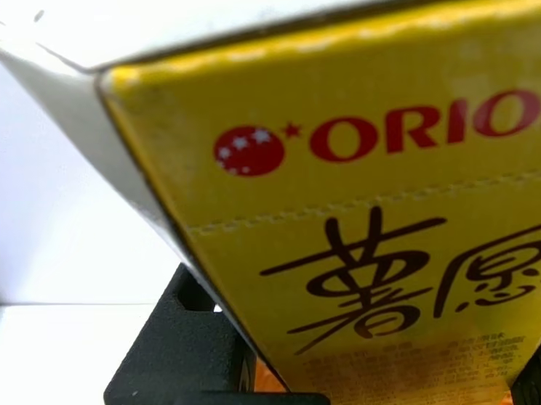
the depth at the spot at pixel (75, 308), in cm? about 39.4 centimetres
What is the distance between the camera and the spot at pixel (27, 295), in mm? about 398 millimetres
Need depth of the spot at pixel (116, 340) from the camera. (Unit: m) about 0.364 metres
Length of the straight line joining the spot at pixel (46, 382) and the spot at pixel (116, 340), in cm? about 5.3 centimetres
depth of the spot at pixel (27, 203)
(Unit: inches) about 11.5 inches
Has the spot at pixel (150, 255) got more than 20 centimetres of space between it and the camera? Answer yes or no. yes
